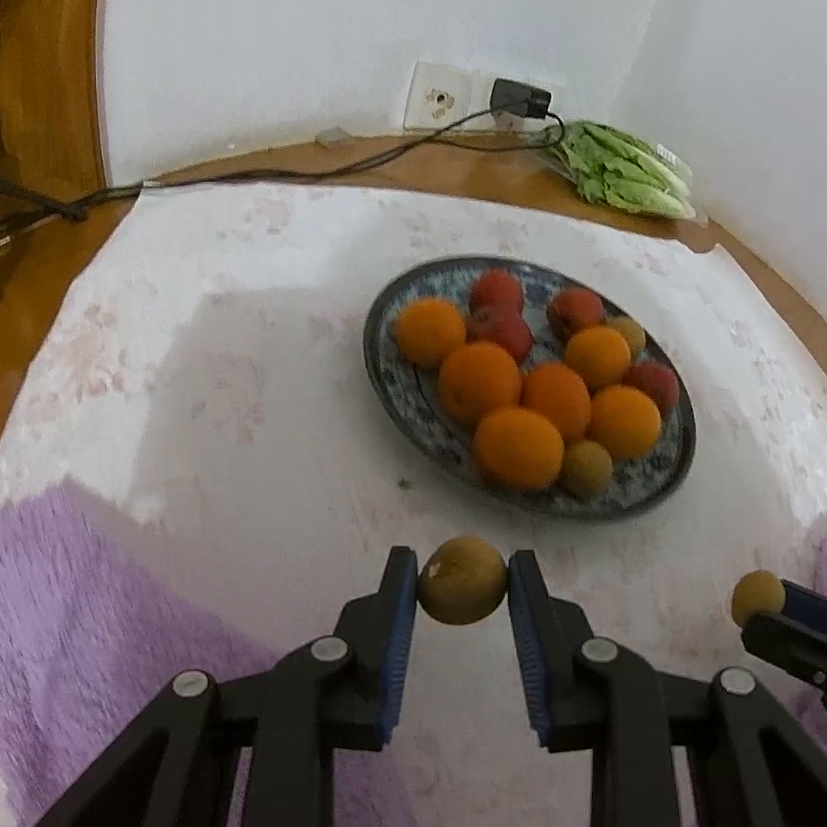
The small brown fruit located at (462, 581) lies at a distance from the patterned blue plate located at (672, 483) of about 13.0 cm.
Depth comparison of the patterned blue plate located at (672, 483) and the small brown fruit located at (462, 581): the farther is the patterned blue plate.
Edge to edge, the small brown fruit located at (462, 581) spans 2.2 cm.
